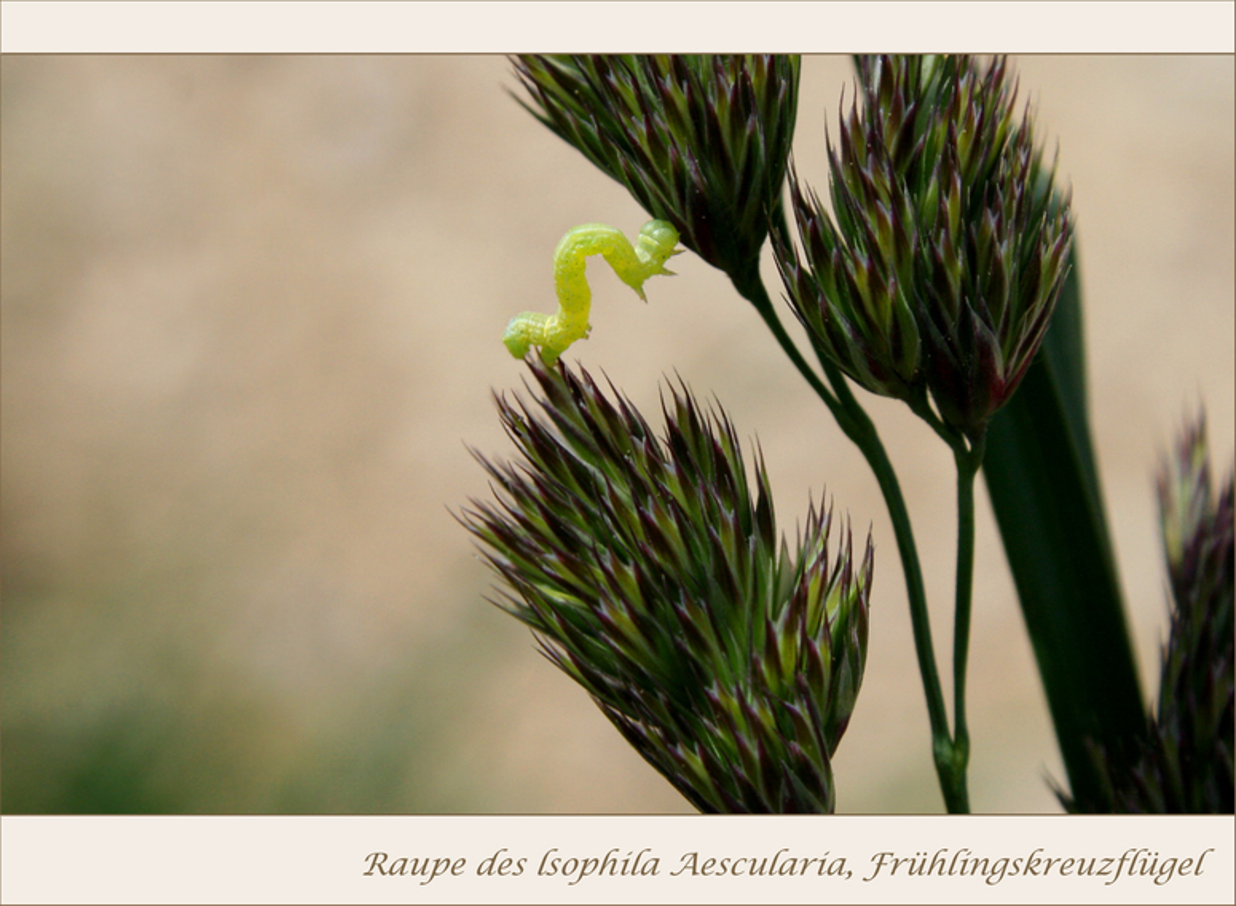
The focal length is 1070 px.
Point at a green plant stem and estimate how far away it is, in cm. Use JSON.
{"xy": [900, 531], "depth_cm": 4.1}
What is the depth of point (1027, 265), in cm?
4.1
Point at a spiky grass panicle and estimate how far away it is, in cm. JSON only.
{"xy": [680, 594], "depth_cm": 4.0}
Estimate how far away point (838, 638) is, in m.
0.041
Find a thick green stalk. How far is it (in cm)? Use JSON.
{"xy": [1064, 557], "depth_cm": 4.9}
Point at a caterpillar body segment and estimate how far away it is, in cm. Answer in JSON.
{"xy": [578, 283], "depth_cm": 4.3}
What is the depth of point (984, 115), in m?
0.041
